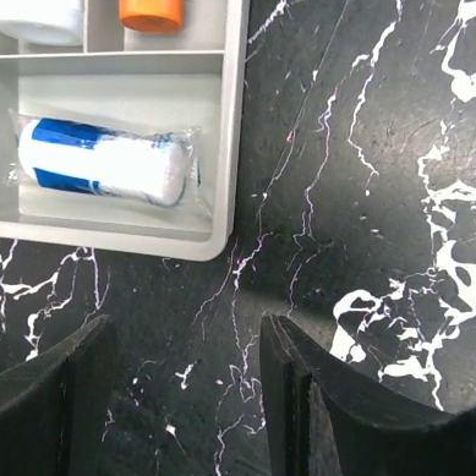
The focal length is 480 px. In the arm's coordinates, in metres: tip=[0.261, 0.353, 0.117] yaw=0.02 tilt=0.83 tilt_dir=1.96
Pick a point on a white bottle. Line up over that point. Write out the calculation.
White bottle: at (34, 5)
Going straight down, the gripper lands at: (264, 280)
Gap right in the image ≈ -0.094 m
Gap up in the image ≈ 0.125 m
Image right, in the arm's axes = (cos(yaw), sin(yaw)) = (cos(0.02), sin(0.02)) = (1.000, 0.020)
Image up, in the arm's axes = (-sin(yaw), cos(yaw)) = (-0.020, 1.000)
Move = gap right * image right + gap up * image up = -0.094 * (1.000, 0.020) + 0.125 * (-0.020, 1.000) = (-0.097, 0.123) m
Goal = tip + move = (0.261, 0.353) + (-0.097, 0.123) = (0.164, 0.476) m
Distance to move = sqrt((-0.097)^2 + 0.123^2) = 0.157 m
Lined up already (within 0.02 m)? 0.157 >= 0.02, so no
